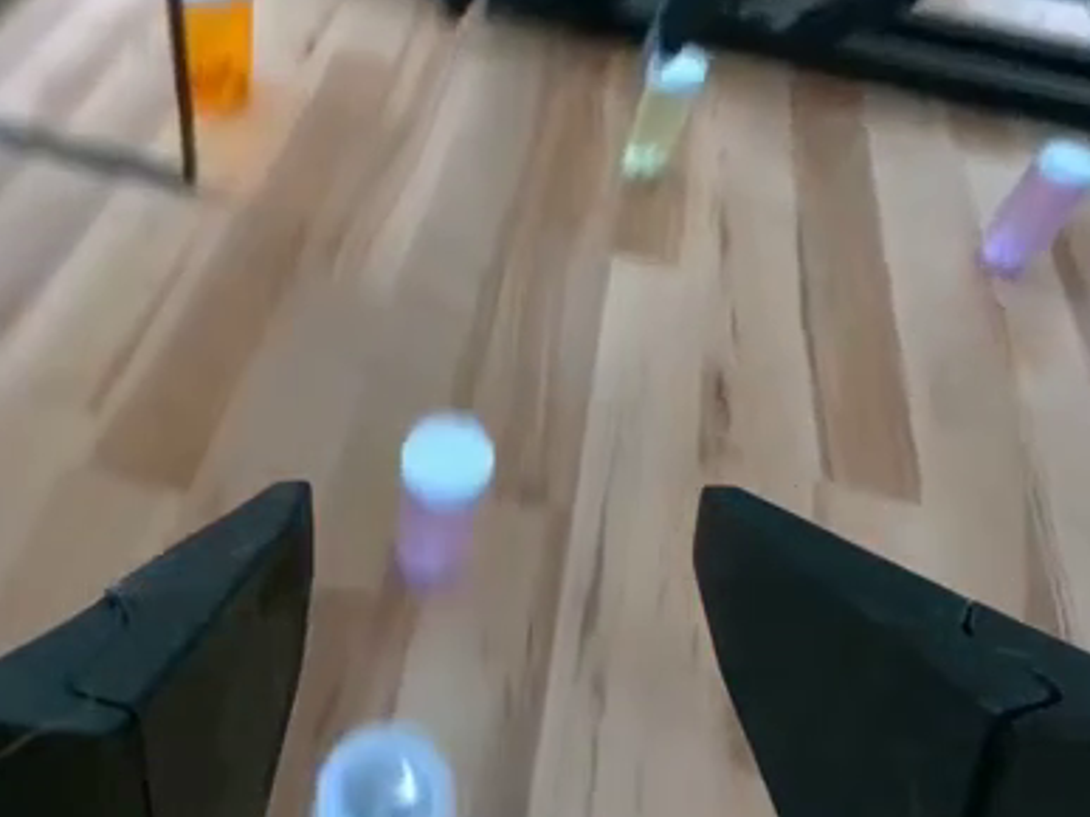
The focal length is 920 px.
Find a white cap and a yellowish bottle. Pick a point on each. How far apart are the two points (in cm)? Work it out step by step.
White cap: pixel (449, 452), depth: about 26.2 cm
Yellowish bottle: pixel (668, 83), depth: about 41.1 cm
Gap in the image plane: about 18.3 cm
Depth gap = 41.1 - 26.2 = 14.9 cm
Total distance = sqrt(gap in the image plane^2 + depth gap^2) = sqrt(18.3^2 + 14.9^2) = 23.6 cm
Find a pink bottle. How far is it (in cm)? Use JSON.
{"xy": [1068, 167], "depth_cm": 39.1}
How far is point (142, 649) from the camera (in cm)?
6.5
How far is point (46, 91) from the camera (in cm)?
44.5
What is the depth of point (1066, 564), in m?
0.333
